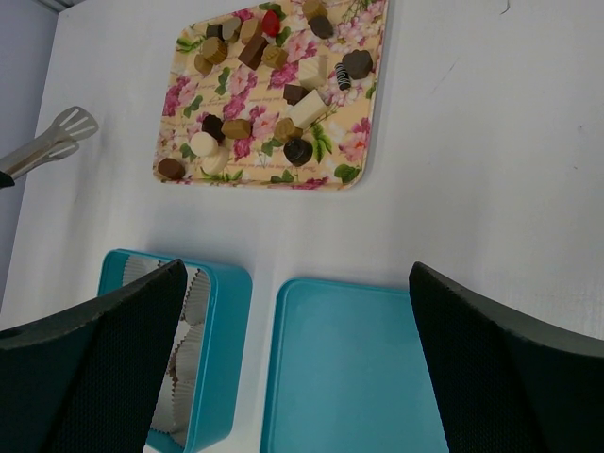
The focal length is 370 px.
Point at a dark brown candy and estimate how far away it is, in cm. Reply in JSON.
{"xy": [357, 61], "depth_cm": 34.0}
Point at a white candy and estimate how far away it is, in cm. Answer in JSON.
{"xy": [311, 108], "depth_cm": 35.8}
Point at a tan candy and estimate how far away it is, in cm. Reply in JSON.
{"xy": [214, 51], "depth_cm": 43.8}
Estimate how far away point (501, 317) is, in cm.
9.0
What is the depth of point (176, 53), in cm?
49.1
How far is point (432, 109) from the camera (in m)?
0.317
